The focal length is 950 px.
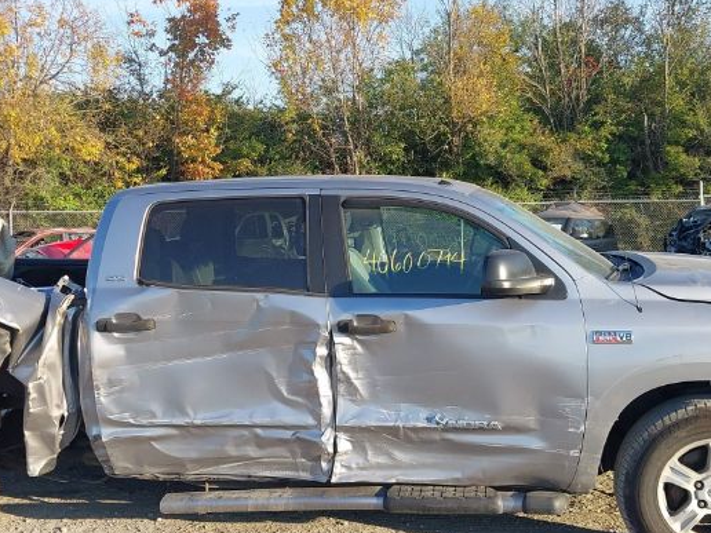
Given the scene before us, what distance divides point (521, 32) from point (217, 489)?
2938 cm

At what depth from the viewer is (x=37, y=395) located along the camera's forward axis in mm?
4963

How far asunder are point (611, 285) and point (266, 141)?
27014 mm

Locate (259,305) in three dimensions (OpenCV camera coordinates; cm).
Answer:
(-48, 19, 477)

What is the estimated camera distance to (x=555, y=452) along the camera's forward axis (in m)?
4.56

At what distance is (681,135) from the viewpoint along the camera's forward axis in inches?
1135

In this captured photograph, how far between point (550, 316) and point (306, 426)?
131cm

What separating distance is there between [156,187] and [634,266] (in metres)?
2.66

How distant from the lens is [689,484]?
176 inches

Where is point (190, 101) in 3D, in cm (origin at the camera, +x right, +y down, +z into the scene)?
(-525, -527, 3018)

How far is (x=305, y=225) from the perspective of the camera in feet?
16.0

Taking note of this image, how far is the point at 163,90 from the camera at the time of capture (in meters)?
30.9

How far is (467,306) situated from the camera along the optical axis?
4.61 m

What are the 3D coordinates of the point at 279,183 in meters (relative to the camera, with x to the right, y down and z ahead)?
(-0.41, -0.44, 5.02)

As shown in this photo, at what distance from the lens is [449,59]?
97.2ft

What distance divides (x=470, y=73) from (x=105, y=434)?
85.3 ft

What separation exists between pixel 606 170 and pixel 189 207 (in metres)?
26.3

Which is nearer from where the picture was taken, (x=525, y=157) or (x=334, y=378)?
(x=334, y=378)

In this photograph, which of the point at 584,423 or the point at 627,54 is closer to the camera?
the point at 584,423

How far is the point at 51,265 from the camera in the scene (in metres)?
7.13

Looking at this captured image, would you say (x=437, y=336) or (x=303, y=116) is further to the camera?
(x=303, y=116)
